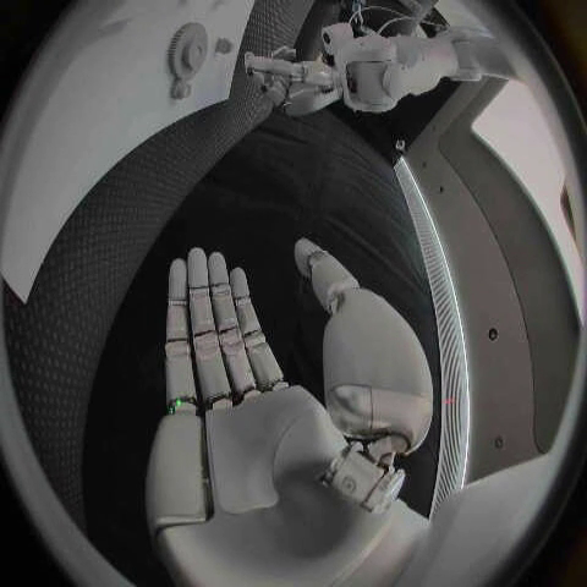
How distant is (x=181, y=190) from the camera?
24.9 cm

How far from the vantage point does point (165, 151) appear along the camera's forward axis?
16.1 centimetres

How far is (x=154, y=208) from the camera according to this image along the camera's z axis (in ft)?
0.63

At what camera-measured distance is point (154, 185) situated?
171 mm

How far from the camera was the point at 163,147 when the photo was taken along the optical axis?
0.15 m

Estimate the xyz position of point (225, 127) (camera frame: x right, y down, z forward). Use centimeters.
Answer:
(-14.8, -30.9, 29.5)

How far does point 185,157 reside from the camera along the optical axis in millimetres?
214

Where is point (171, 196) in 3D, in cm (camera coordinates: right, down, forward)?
(-20.4, -13.5, 22.5)

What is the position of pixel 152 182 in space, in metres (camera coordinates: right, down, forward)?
(-0.191, -0.123, 0.164)

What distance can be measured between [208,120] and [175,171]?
105mm

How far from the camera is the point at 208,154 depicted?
287 mm

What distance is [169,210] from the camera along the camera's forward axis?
0.24 metres

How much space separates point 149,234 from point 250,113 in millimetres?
416

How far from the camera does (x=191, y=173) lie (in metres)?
0.26
